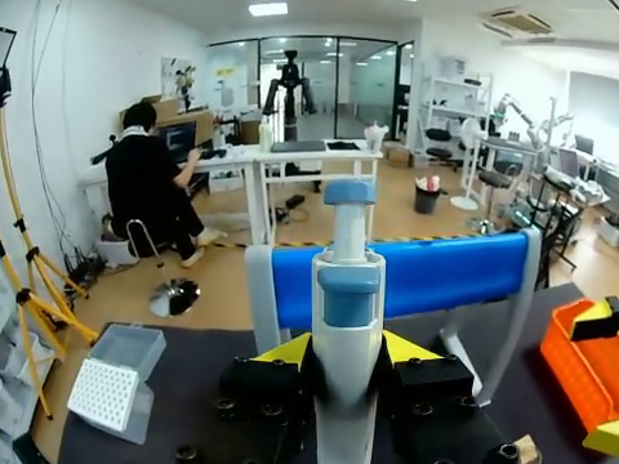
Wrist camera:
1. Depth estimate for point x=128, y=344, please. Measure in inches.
15.3
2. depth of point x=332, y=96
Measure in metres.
5.207
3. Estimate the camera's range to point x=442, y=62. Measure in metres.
3.492
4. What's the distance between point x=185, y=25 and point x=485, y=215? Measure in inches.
208.6
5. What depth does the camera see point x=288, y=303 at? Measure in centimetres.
22.4
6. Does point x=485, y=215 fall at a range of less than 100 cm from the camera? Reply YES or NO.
NO
